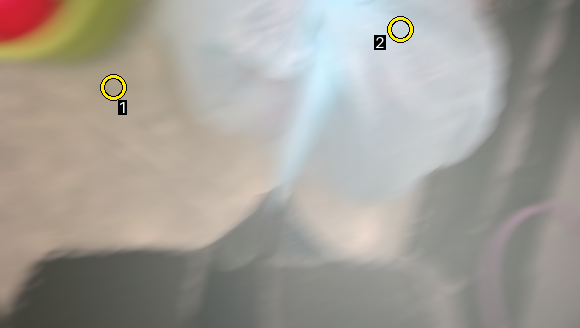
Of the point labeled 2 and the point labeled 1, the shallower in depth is the point labeled 2.
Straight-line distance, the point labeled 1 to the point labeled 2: 29cm.
